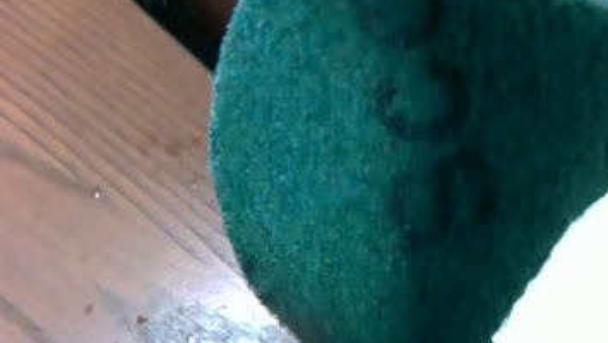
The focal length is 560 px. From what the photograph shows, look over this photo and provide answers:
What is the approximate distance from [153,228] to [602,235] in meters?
0.204

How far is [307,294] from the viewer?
0.066 m

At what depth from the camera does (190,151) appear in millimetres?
270

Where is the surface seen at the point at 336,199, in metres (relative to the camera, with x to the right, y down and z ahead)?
(0.004, 0.003, 0.063)

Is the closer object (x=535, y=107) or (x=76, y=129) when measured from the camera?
(x=535, y=107)

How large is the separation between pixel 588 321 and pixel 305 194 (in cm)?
21.9

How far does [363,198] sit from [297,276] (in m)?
0.013

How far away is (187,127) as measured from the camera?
10.63 inches

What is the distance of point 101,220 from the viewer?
27.4 cm

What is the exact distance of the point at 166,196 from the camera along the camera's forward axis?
0.887 ft

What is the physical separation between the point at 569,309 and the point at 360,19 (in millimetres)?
221

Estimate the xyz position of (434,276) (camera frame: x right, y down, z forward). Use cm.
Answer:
(1.4, 1.2, 6.0)

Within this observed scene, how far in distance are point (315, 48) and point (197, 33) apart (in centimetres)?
22.0

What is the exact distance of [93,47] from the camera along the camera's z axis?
0.278 metres

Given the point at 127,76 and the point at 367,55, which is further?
the point at 127,76

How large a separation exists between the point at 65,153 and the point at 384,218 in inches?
9.75

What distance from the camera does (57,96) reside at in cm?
27.9

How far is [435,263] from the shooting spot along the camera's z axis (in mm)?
60

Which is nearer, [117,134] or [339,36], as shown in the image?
[339,36]

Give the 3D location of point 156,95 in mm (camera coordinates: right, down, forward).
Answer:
(-68, -36, 273)

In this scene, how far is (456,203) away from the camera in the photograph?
0.059 meters
